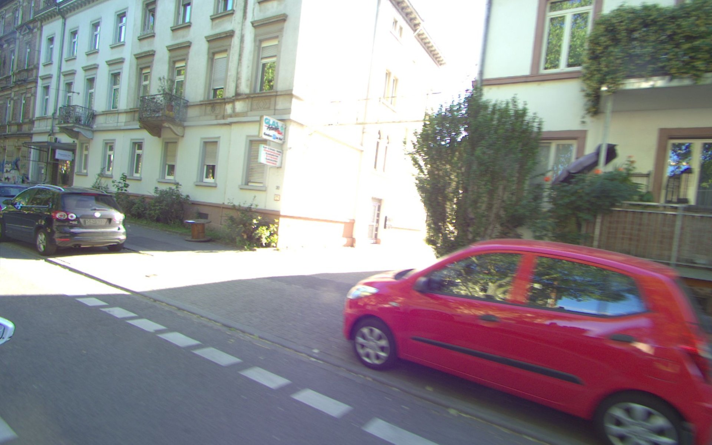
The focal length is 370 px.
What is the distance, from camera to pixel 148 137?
1803 centimetres

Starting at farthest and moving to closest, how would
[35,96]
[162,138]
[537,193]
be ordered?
[35,96] → [162,138] → [537,193]

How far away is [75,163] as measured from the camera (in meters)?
22.1

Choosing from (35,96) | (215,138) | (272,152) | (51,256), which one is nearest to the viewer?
(51,256)

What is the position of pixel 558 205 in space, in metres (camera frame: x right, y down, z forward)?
(4.02, -0.51, 7.32)

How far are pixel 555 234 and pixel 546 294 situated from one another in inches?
165

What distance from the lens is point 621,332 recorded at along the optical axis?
2843 mm

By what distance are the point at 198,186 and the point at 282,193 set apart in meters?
5.01

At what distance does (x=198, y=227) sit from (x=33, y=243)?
468cm

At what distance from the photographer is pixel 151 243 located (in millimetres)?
11625

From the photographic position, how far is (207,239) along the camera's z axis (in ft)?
43.7

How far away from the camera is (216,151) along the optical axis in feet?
51.1

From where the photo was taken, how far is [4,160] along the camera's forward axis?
29222mm

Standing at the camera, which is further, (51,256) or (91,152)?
(91,152)

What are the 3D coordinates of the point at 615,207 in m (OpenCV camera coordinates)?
(4.86, -0.46, 6.90)

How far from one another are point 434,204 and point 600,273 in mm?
5499

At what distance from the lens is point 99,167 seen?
20.6 m

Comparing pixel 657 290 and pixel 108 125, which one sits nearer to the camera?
pixel 657 290

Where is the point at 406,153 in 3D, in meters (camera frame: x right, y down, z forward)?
(1.25, -1.93, 9.33)

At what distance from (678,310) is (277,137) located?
11927mm

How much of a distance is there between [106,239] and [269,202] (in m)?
5.41

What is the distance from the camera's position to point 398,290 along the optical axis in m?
3.92

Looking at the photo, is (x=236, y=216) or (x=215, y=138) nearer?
(x=236, y=216)
